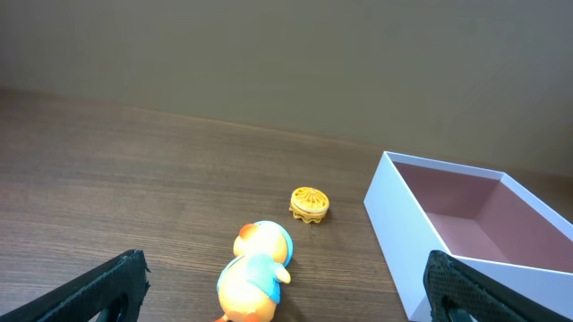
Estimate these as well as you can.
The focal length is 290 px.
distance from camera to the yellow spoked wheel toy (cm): 38.4
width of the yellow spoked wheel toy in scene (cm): 4.8
